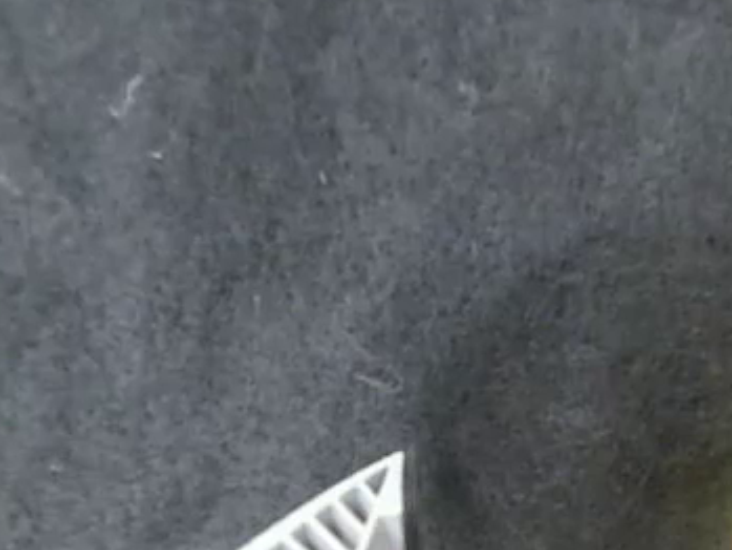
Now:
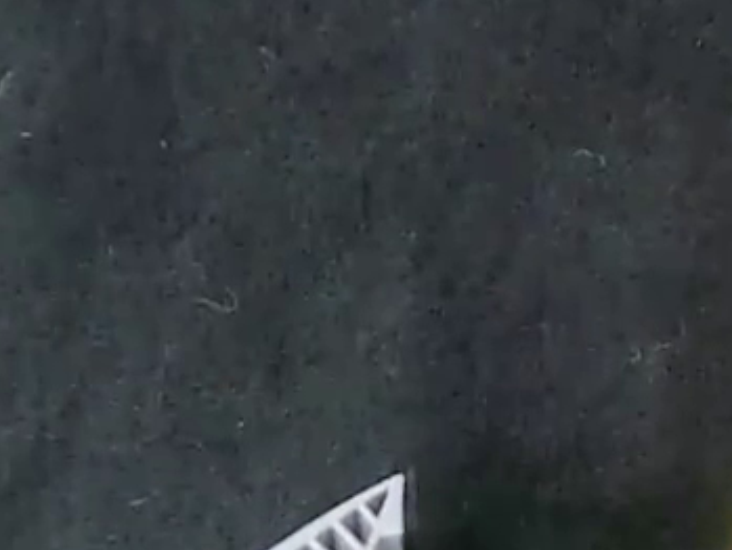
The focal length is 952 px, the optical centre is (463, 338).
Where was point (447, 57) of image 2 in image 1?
[689, 113]
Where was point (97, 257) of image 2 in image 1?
[246, 314]
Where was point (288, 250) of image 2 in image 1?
[470, 331]
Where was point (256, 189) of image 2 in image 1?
[438, 255]
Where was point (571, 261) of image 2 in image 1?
out of view
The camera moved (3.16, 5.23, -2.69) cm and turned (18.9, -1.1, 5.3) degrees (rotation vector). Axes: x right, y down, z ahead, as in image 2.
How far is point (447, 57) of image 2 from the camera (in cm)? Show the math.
Same point in image 1: (689, 113)
Lens distortion: small
Corrected for the turn = (689, 113) rotated by (-18.9, 1.1, -5.3) degrees = (696, 410)
Disparity in y = 410 - 57 = 353 px
Pixels from centre = 410 - 338 = 72 px
Depth = (focal length * move down - pixels from centre * move ahead) / disparity = (952 * 5.23 - 72 * (-2.69)) / 353 = (4978.96 - (-193.68)) / 353 = 5172.64 / 353 = 14.7 cm
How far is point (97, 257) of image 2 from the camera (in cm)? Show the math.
Same point in image 1: (246, 314)
Lens distortion: small
Corrected for the turn = (246, 314) rotated by (-18.9, 1.1, -5.3) degrees = (268, 657)
Disparity in y = 657 - 257 = 400 px
Pixels from centre = 657 - 338 = 319 px
Depth = (focal length * move down - pixels from centre * move ahead) / disparity = (952 * 5.23 - 319 * (-2.69)) / 400 = (4978.96 - (-858.11)) / 400 = 5837.07 / 400 = 14.6 cm
